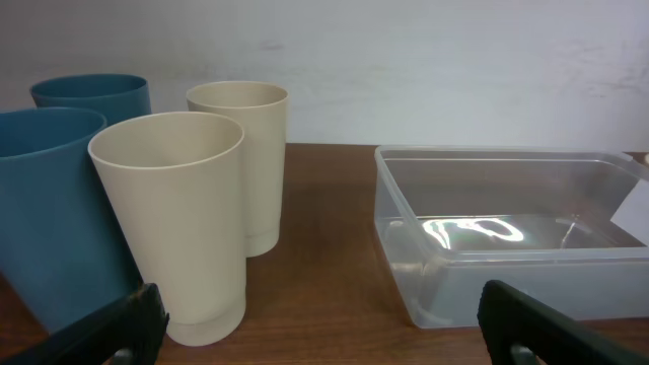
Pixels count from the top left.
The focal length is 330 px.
closest to cam between the spot at (96, 183) and the spot at (617, 189)?
Answer: the spot at (96, 183)
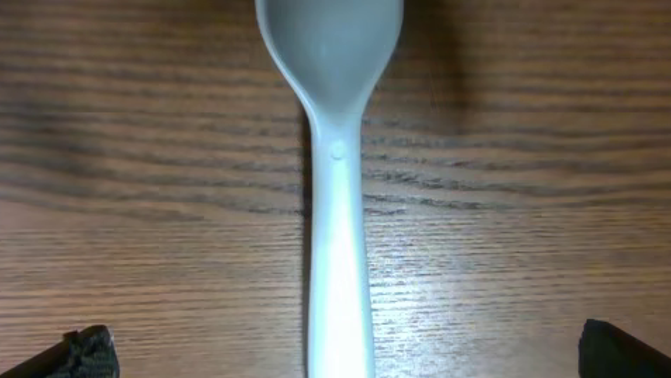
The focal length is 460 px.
closest to cam between the spot at (97, 41) and the spot at (394, 354)?
Answer: the spot at (97, 41)
